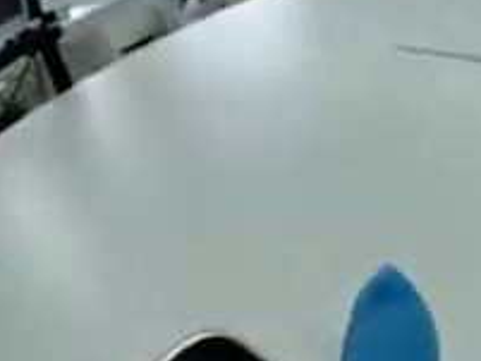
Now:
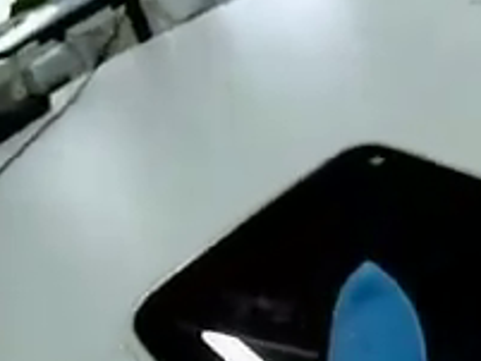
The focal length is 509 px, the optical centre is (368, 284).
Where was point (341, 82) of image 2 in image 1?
[221, 195]
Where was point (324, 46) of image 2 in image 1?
[217, 127]
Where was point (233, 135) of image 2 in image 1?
[87, 282]
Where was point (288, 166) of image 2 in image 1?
[134, 355]
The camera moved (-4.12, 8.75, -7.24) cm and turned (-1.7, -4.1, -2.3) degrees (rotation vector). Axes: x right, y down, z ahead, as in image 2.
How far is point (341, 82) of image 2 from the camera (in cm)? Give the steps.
Match in image 1: (221, 195)
Lens distortion: too large to triangulate
Depth ≈ 35.5 cm
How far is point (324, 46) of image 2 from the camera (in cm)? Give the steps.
Match in image 1: (217, 127)
Lens distortion: too large to triangulate
Depth ≈ 43.0 cm
